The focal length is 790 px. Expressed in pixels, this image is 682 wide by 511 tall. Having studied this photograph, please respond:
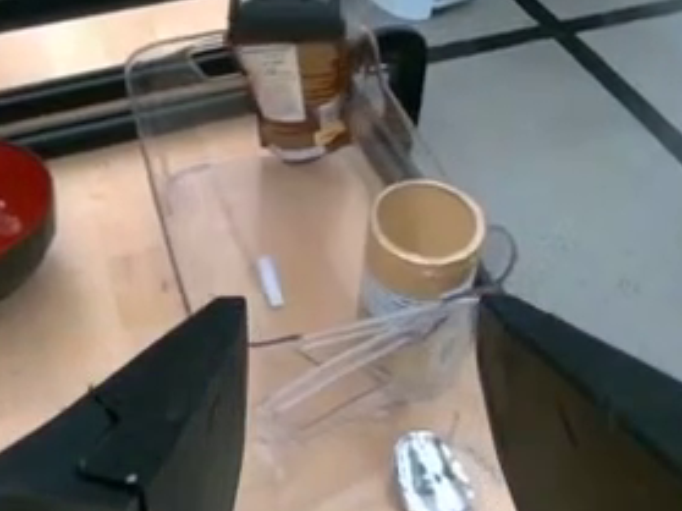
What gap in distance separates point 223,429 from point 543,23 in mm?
2364

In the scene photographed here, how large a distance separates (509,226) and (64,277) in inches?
52.26

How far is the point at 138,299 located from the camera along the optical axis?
50.3cm

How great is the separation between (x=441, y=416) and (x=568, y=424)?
0.386 metres

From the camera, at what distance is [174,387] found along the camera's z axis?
0.250 feet

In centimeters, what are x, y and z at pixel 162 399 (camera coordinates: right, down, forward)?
(-1.7, 1.3, 7.4)

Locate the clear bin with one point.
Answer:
(231, 211)

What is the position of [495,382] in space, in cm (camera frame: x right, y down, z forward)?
(1.9, 1.6, 10.2)

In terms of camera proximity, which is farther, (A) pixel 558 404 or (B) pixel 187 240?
(B) pixel 187 240

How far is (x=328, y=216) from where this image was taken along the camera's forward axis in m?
0.558

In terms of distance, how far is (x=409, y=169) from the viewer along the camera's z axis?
0.561m

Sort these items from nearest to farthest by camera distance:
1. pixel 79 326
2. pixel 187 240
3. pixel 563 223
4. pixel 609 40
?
pixel 79 326
pixel 187 240
pixel 563 223
pixel 609 40

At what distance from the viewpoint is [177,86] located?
0.629 m

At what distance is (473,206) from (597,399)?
33.4 centimetres

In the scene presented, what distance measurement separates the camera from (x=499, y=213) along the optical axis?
1749 millimetres

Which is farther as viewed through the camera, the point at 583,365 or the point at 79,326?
the point at 79,326

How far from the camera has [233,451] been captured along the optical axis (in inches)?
3.67

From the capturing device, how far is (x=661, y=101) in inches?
80.75
